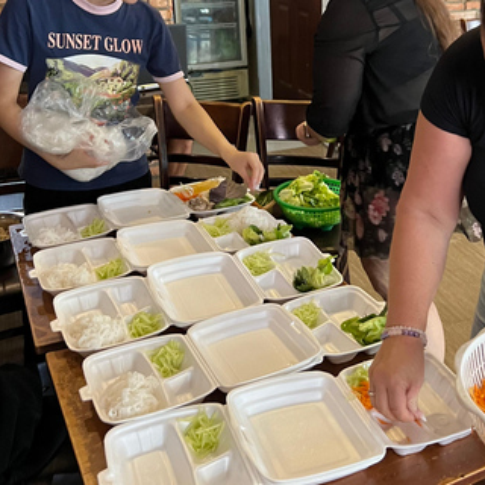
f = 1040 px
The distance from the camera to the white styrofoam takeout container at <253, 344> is 1.9 meters.
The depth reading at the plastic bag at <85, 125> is 2.2 meters.
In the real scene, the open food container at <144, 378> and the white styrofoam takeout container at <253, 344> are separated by 0.2 meters, point to point.
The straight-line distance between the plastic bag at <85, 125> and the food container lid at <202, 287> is 0.4 meters.
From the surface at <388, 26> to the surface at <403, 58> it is 0.1 meters.
